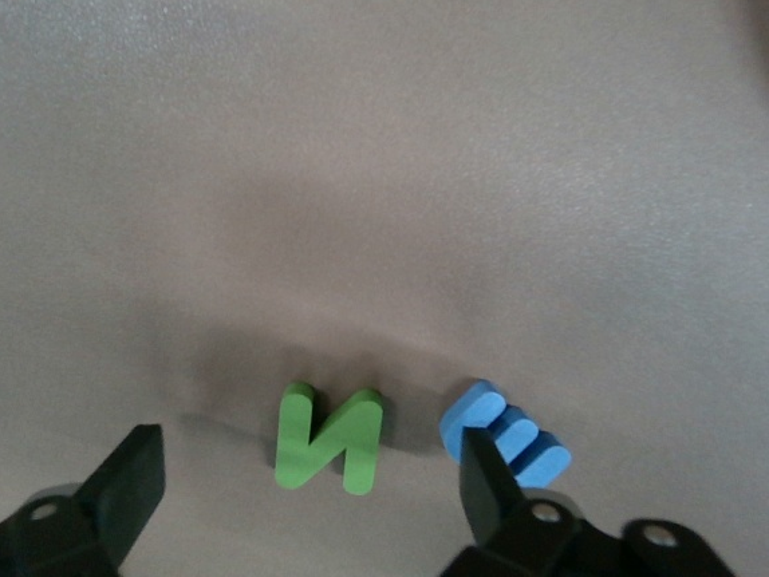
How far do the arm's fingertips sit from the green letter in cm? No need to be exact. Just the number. 2
